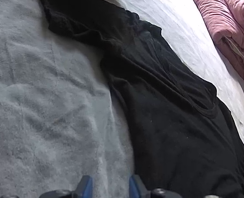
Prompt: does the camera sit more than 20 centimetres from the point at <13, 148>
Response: No

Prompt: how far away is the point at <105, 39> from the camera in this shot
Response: 27.8 centimetres

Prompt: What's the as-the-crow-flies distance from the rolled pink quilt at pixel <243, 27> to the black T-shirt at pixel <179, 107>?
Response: 78.4 centimetres

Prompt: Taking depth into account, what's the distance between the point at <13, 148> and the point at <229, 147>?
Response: 42.3 centimetres

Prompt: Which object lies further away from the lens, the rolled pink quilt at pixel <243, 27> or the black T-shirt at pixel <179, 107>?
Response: The rolled pink quilt

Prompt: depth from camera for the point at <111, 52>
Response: 27.6 centimetres

